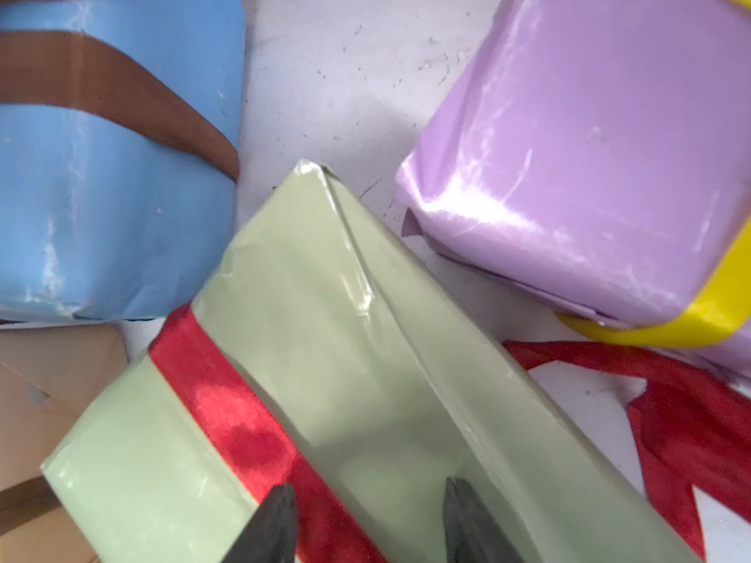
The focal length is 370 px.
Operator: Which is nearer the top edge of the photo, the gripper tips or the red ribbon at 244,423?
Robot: the red ribbon at 244,423
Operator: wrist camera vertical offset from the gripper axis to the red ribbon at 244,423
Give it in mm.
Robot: 12 mm up
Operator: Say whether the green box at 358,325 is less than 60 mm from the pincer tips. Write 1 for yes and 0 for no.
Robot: 1
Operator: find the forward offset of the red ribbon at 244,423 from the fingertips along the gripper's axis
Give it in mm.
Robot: 14 mm
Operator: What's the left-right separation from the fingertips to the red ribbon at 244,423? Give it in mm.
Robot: 34 mm left
